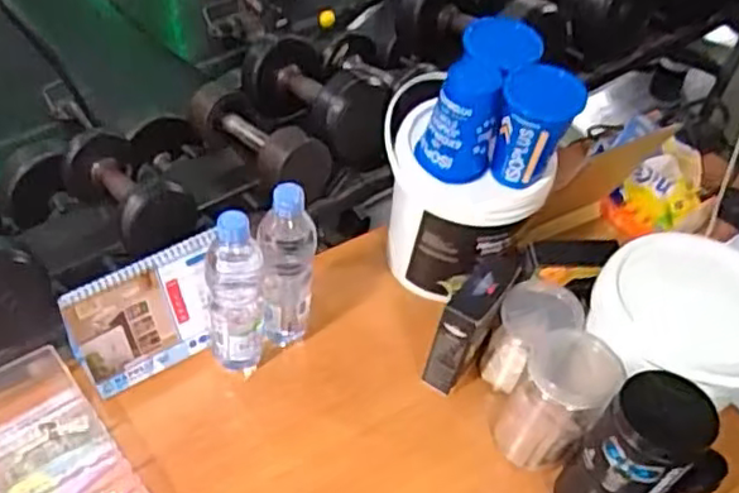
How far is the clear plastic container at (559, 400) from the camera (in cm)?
88.7
